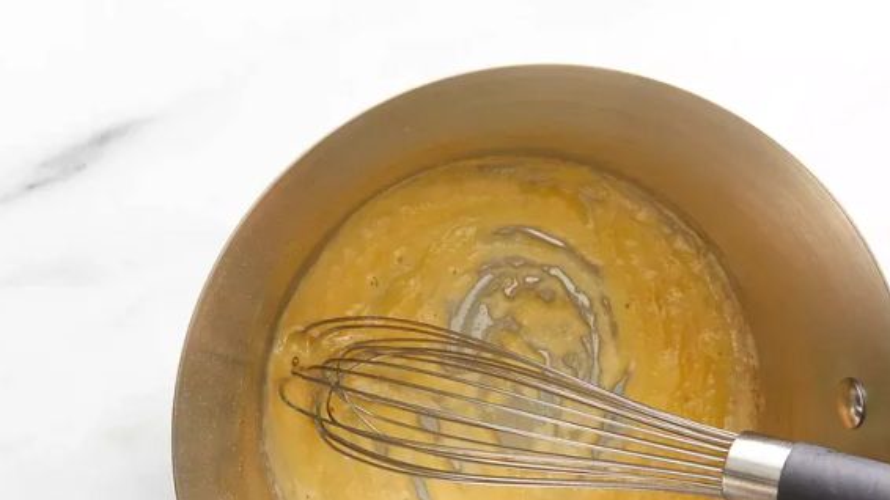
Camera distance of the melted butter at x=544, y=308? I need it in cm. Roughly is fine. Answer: 54 cm
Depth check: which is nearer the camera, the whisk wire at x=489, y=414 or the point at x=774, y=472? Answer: The point at x=774, y=472
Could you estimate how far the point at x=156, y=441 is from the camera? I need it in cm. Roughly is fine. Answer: 51 cm
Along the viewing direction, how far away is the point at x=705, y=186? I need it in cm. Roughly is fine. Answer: 51 cm
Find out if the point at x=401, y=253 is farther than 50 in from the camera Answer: No
